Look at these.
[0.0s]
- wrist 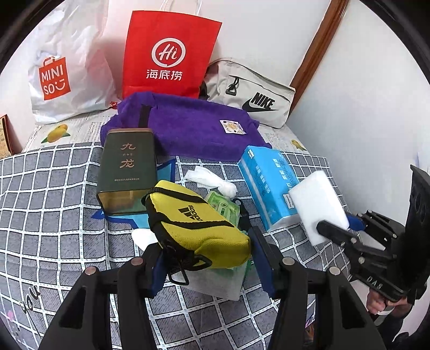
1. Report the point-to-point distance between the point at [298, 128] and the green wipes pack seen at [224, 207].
~69.1 centimetres
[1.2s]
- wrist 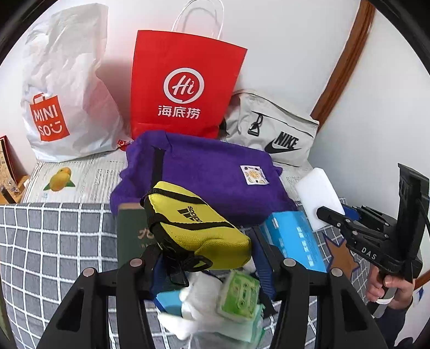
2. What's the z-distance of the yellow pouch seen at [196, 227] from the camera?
~9.3 centimetres
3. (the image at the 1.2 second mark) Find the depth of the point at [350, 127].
~51.2 centimetres
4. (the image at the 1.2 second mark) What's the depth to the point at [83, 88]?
~18.5 centimetres
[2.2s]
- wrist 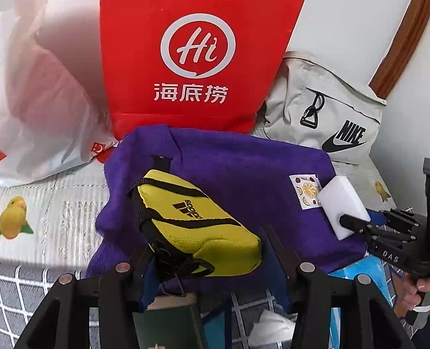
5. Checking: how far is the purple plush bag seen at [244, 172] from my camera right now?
~30.3 centimetres
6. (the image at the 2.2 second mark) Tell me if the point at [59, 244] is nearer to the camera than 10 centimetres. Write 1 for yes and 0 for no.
0
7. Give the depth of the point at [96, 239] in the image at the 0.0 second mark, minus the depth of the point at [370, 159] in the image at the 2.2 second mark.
-28.9 centimetres
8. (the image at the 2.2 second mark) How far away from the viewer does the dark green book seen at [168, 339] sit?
~11.3 centimetres
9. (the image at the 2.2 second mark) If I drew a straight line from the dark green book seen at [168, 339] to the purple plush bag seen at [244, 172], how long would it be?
~24.3 centimetres
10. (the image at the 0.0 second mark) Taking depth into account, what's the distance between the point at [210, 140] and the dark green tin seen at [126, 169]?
~22.5 centimetres
